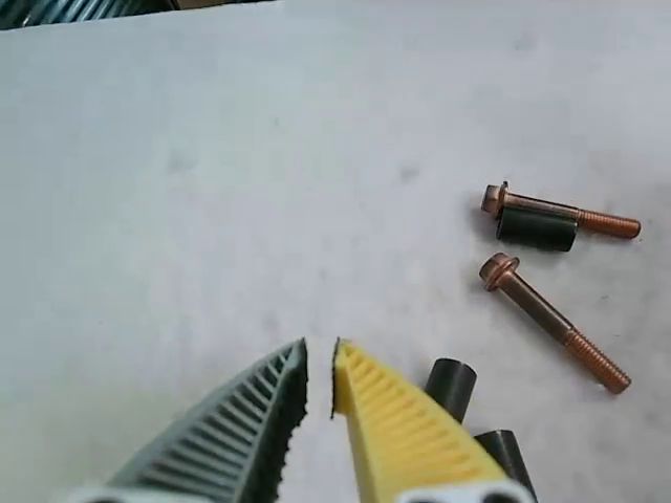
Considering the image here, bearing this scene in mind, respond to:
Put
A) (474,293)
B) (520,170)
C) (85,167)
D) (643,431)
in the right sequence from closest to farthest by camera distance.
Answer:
1. (643,431)
2. (474,293)
3. (520,170)
4. (85,167)

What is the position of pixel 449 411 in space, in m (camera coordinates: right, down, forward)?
(0.043, 0.061, 0.182)

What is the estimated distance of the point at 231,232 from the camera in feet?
0.88

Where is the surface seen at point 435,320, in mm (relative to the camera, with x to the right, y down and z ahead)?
(46, 32, 220)

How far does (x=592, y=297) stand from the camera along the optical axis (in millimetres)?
218

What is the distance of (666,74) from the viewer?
0.30 metres

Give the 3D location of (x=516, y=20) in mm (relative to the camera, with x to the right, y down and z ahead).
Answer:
(133, -173, 353)

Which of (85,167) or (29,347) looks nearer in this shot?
(29,347)

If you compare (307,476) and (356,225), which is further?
(356,225)

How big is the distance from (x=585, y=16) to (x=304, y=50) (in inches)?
8.21

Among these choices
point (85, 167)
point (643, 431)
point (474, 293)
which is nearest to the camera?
point (643, 431)

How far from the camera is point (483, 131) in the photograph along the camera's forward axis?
0.29 meters

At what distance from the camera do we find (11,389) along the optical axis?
0.23 metres

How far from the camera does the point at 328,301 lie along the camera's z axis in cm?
23.3

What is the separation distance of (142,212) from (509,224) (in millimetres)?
209

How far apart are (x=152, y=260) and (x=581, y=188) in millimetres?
237

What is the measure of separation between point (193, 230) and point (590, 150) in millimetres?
231

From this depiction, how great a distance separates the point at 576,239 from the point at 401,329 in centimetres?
10.0

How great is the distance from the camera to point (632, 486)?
0.17 meters

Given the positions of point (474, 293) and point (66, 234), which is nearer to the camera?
point (474, 293)

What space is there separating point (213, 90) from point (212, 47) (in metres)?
0.06

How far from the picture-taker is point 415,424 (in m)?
0.10

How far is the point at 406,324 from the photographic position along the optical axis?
22.1 cm
